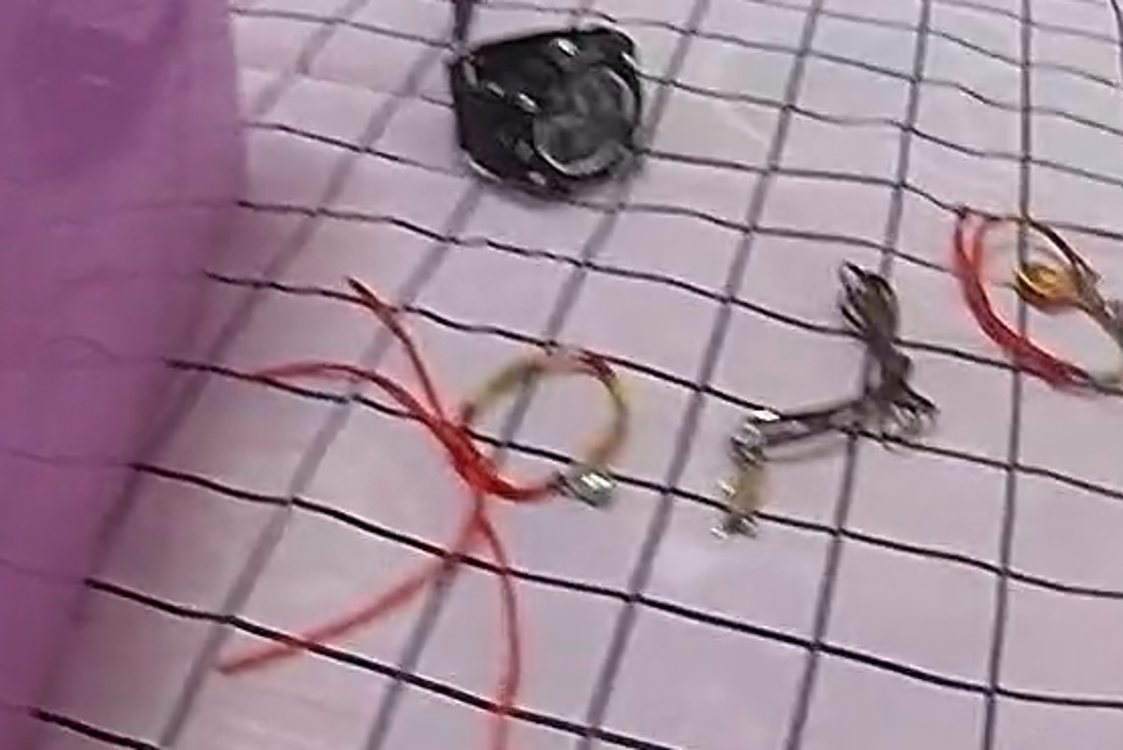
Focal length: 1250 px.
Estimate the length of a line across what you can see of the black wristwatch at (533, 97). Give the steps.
Physical span ~ 7.2 cm
Endpoints: (446, 66), (639, 136)
Span in the image = sqrt((639 - 446)**2 + (136 - 66)**2) = 205 px
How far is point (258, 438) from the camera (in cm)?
33.7
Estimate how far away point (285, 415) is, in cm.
34.3
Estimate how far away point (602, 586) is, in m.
0.313
